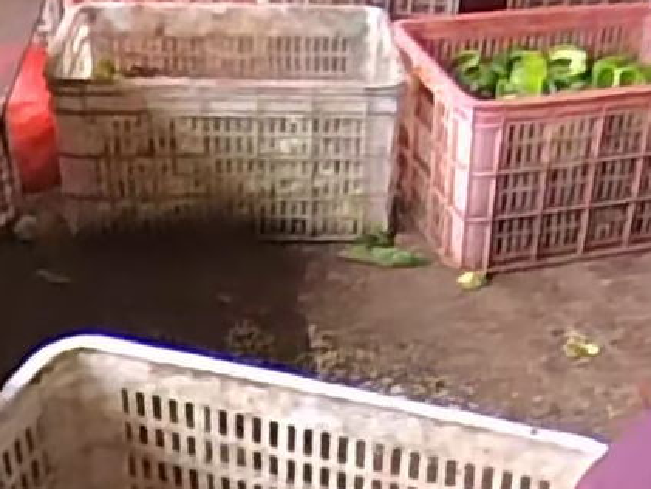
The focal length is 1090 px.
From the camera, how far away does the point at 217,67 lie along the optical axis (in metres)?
1.83

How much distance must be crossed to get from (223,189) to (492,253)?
411mm

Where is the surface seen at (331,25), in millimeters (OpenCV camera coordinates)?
(11, -352, 1764)

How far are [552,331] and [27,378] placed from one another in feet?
2.58

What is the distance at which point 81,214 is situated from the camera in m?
1.64

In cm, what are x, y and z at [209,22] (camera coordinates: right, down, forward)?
(-18.5, -35.6, 177.5)

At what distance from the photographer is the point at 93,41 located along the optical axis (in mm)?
1780

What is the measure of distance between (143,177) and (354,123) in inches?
12.62

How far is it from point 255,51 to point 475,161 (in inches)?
19.29

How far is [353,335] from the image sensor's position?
1.48 metres

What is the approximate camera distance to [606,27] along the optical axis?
1783 mm

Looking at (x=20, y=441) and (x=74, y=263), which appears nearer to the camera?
(x=20, y=441)

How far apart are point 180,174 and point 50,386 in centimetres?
66.9

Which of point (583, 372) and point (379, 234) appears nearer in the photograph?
point (583, 372)

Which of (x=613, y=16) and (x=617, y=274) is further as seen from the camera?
(x=613, y=16)

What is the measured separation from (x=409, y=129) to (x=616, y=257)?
377 mm

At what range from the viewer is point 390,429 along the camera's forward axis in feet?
3.04

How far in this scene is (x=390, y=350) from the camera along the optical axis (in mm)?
1452

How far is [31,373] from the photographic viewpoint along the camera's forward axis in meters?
0.97

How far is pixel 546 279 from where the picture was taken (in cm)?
159.4

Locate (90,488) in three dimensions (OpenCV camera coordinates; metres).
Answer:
(-0.225, 0.234, 1.064)

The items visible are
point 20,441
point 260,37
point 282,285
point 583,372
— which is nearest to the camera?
point 20,441

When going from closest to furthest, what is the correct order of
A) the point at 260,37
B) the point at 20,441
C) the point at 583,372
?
the point at 20,441
the point at 583,372
the point at 260,37
